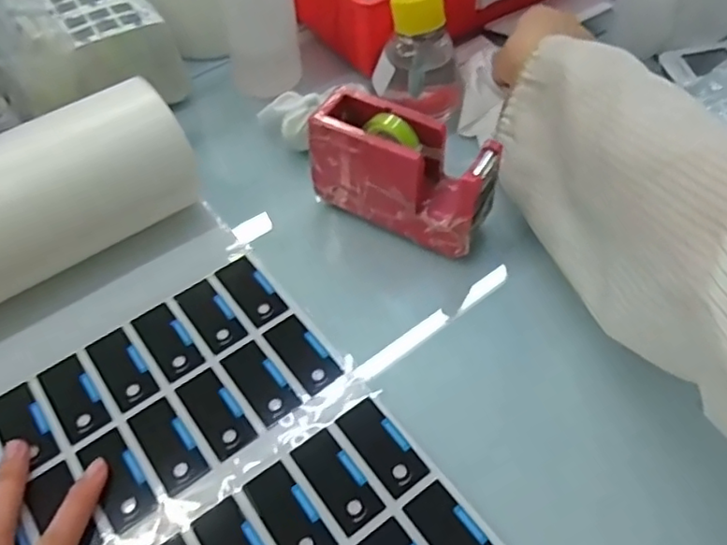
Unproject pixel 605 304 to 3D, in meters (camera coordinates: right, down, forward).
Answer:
(0.145, 0.019, 0.360)

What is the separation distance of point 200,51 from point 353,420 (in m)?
0.389

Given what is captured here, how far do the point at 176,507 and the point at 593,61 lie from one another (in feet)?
1.222

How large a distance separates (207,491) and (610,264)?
26.9 cm

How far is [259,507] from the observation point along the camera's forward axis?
0.338 meters

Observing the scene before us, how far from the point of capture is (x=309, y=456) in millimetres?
355

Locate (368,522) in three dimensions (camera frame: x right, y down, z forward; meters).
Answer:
(0.003, 0.138, 0.333)

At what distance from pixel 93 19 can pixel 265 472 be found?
0.391m

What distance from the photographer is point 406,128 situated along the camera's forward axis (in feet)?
1.321

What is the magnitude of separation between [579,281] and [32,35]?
42.7 cm

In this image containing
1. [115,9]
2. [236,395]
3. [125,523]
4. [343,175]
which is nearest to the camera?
[125,523]

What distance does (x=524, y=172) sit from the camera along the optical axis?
0.426m

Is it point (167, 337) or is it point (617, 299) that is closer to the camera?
point (617, 299)

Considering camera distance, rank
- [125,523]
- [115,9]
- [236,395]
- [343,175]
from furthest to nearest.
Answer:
[115,9] > [343,175] > [236,395] > [125,523]

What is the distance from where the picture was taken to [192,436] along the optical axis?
36.5cm

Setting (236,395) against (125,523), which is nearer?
(125,523)

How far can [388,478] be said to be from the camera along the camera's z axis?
1.137 feet

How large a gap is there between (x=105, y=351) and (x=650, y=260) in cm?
33.9

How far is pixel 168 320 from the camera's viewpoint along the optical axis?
412 millimetres

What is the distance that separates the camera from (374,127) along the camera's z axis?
1.343 feet

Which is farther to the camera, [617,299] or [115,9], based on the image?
[115,9]

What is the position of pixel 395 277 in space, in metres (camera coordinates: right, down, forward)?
(0.026, 0.004, 0.502)

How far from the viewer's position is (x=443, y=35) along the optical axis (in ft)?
1.619
